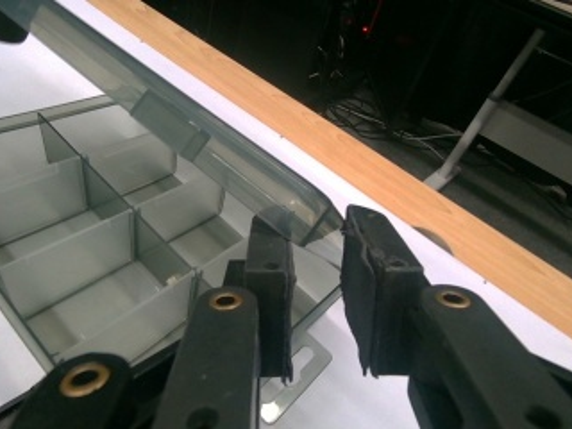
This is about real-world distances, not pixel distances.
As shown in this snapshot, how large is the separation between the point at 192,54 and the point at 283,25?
42.31 inches

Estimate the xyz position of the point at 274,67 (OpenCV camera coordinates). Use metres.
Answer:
(-0.046, -0.576, 1.515)

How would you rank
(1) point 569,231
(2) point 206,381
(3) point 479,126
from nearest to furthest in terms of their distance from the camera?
(2) point 206,381 → (3) point 479,126 → (1) point 569,231

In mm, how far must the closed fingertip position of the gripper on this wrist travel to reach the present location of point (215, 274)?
89

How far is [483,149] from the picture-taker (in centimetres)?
182.9

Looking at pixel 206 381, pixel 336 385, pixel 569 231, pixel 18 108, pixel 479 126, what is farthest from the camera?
pixel 569 231

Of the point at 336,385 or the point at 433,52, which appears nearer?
the point at 336,385

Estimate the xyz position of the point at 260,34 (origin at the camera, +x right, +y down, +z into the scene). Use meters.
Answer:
(-0.098, -0.678, 1.461)

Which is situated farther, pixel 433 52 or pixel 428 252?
pixel 433 52

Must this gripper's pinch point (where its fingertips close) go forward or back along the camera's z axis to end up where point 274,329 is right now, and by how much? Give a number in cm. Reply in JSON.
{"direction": "back", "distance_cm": 3.7}

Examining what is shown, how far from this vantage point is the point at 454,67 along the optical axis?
5.489ft

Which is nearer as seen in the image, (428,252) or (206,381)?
(206,381)

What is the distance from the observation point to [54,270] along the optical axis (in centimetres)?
17.5

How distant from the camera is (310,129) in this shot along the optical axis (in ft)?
1.33

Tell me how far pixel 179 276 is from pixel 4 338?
0.266ft

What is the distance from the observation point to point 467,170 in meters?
1.73

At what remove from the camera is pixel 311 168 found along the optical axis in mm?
322

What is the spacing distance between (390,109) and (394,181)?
4.295 ft

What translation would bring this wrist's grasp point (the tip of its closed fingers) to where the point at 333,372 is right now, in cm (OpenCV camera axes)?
(1.7, 7.6, 9.1)

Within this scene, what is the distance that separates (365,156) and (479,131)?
4.080 feet

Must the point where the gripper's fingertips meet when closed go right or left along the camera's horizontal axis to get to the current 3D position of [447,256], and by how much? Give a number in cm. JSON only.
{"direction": "right", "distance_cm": 11.2}

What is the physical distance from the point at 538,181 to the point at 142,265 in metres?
1.99

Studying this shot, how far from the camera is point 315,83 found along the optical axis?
5.302ft

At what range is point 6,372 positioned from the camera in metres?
0.17

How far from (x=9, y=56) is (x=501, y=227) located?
1587 millimetres

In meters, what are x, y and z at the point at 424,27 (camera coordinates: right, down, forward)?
(0.494, -0.667, 1.381)

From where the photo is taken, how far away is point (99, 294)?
0.652ft
